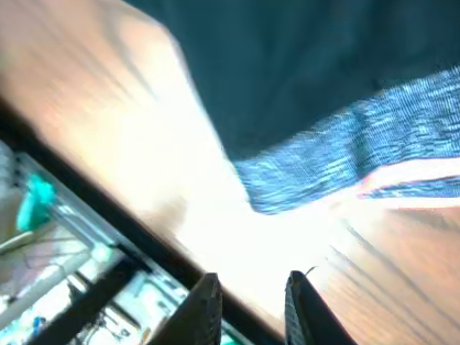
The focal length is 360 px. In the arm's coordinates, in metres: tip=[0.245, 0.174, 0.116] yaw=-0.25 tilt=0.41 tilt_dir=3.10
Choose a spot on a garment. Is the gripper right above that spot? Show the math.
Garment: pixel (369, 71)
Spot straight below the gripper: (328, 159)
Offset right in the picture ≈ 0.011 m
Offset up in the picture ≈ 0.041 m
Picture right, in the arm's axes = (cos(yaw), sin(yaw)) = (cos(-0.25), sin(-0.25)) = (0.969, -0.247)
Picture up, in the arm's axes = (-sin(yaw), cos(yaw)) = (0.247, 0.969)
Move = offset right × picture right + offset up × picture up = 0.011 × (0.969, -0.247) + 0.041 × (0.247, 0.969) = (0.021, 0.037) m
Target = tip + move = (0.245, 0.174) + (0.021, 0.037) = (0.266, 0.211) m
Distance to move = √(0.021² + 0.037²) = 0.043 m
Lined up (within 0.02 m)? 0.043 ≥ 0.02, so no
